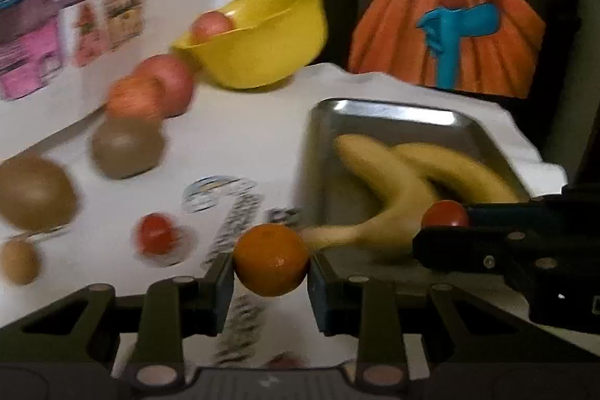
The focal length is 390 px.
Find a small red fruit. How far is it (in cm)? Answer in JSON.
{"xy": [155, 237], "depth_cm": 21.8}
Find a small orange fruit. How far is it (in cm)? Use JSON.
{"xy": [271, 256], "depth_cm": 14.6}
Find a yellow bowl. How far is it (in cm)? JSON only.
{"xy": [279, 33], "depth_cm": 42.4}
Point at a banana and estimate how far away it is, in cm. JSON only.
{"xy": [453, 169], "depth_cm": 29.8}
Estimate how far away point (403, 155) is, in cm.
32.6
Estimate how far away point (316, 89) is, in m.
0.539
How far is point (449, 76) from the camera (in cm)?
91.8
